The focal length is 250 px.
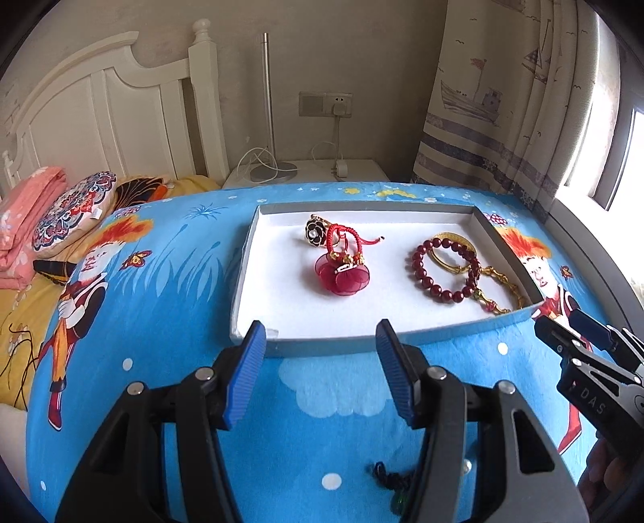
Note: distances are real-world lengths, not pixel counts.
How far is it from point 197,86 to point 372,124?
59.1 cm

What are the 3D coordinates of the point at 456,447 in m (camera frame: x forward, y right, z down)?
(0.043, 0.034, 0.046)

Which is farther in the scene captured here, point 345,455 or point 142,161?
point 142,161

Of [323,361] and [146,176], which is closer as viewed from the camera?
[323,361]

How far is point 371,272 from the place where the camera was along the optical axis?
0.785 ft

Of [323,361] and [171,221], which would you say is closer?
[323,361]

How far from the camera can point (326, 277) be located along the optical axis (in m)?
0.211

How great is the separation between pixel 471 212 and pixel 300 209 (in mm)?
231

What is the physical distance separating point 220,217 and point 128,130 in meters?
0.759

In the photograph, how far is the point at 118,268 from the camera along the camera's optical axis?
9.21 inches

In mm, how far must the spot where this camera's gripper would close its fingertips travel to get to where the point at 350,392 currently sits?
66

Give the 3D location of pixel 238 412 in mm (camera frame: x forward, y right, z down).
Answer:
(72, -29, 51)

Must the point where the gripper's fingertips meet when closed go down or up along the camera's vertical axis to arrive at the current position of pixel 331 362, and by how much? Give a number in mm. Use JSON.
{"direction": "down", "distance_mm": 39}

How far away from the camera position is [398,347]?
9.1 centimetres

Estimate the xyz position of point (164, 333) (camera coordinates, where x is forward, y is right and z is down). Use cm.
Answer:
(18.5, -14.1, 6.2)

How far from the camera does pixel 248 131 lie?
2.392ft

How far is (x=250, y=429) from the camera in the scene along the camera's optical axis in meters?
0.137

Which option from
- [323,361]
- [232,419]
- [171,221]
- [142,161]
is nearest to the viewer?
[232,419]

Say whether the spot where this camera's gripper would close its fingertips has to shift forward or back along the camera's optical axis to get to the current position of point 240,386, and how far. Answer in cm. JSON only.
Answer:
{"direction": "back", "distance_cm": 5.1}

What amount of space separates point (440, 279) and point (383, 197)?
0.156m

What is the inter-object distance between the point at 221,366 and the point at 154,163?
0.931 m

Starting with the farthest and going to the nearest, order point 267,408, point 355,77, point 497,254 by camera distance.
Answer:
point 355,77
point 497,254
point 267,408

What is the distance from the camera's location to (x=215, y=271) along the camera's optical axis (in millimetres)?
239

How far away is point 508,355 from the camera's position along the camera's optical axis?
0.551 ft

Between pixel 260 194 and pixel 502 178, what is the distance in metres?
0.539

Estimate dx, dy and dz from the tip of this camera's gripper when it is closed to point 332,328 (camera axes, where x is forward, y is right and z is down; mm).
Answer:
(65, 9, 16)

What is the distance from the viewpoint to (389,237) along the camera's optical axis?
278 millimetres
